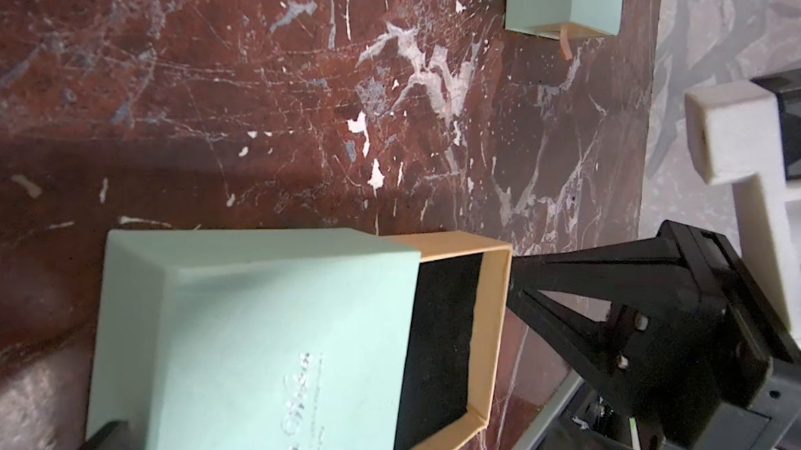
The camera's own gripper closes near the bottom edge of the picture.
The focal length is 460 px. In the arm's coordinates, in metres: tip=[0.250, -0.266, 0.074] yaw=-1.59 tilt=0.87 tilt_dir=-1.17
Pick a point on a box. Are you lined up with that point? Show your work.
Box: pixel (251, 343)
Spot straight below the gripper: (258, 392)
Gap right in the image: about -0.002 m
Gap up in the image: about 0.013 m
Image right, in the arm's axes = (cos(yaw), sin(yaw)) = (cos(-1.59), sin(-1.59)) = (-0.019, -1.000)
Image up, in the arm's axes = (-sin(yaw), cos(yaw)) = (1.000, -0.019)
Move = gap right * image right + gap up * image up = -0.002 * (-0.019, -1.000) + 0.013 * (1.000, -0.019) = (0.013, 0.002) m
Goal = tip + move = (0.250, -0.266) + (0.013, 0.002) = (0.263, -0.264) m
Length of the move = sqrt(0.013^2 + 0.002^2) = 0.013 m
Lined up (within 0.02 m)? 0.013 < 0.02, so yes
